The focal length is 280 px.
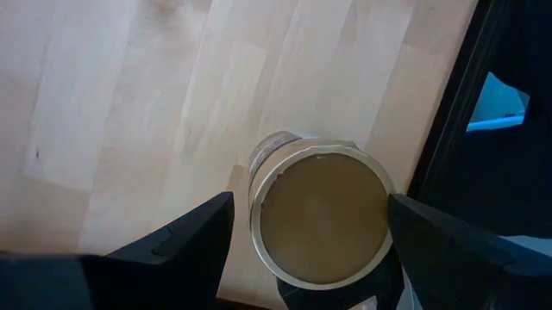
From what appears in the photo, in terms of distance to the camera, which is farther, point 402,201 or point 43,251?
point 43,251

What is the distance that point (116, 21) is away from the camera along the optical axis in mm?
184

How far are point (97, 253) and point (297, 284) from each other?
6.90 inches

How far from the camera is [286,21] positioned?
0.645ft

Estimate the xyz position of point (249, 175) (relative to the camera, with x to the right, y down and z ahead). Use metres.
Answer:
(-0.022, 0.013, 0.210)

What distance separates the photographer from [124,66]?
18.9 centimetres

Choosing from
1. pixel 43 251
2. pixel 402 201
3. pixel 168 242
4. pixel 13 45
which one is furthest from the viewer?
pixel 43 251

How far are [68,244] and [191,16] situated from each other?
187 mm

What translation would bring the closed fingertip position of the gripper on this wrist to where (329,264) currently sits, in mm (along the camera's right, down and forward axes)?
(10, 23, 0)

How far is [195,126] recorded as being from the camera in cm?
20.1

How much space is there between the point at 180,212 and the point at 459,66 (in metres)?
0.24

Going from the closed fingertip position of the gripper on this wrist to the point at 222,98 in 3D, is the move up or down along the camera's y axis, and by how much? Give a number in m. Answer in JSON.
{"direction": "up", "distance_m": 0.062}

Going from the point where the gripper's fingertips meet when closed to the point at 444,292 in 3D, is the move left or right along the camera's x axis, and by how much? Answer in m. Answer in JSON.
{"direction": "right", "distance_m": 0.034}

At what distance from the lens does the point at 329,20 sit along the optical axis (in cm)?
20.0

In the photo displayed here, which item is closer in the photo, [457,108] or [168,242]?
[168,242]

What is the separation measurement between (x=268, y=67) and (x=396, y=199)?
0.452 feet

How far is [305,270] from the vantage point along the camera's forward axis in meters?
0.11

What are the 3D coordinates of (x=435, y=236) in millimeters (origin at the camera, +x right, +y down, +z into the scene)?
(43, 22, 76)

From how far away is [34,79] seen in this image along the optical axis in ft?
0.60

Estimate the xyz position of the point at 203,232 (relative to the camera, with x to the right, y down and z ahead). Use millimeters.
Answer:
(-20, 20, 75)

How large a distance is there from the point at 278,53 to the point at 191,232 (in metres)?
0.16

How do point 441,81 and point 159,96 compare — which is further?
point 441,81

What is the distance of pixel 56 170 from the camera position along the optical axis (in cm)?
19.4

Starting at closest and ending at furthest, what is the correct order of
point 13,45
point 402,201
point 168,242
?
point 168,242, point 402,201, point 13,45

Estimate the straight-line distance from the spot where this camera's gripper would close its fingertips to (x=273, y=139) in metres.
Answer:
0.10

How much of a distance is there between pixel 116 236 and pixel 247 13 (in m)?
0.19

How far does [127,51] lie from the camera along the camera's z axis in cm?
18.8
